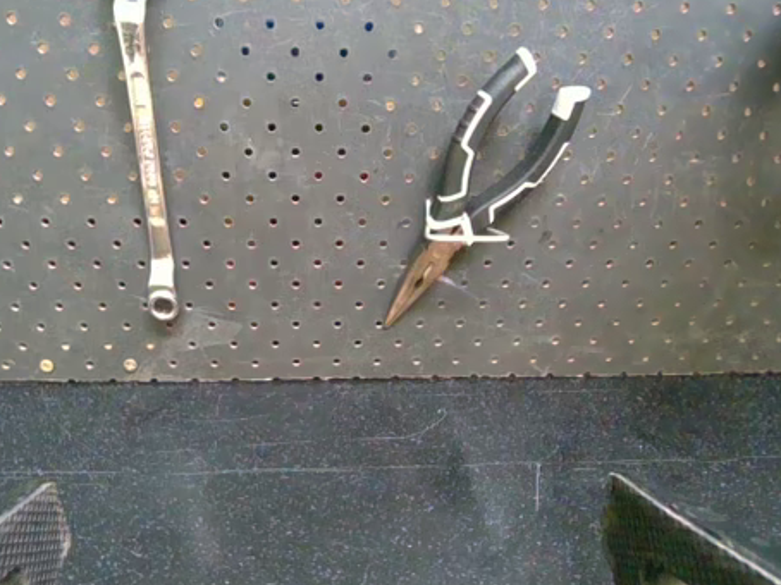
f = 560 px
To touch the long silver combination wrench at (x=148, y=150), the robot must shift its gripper 4.2 inches left, 0.6 inches up and 9.0 inches forward.
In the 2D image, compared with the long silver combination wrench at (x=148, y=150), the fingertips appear lower.
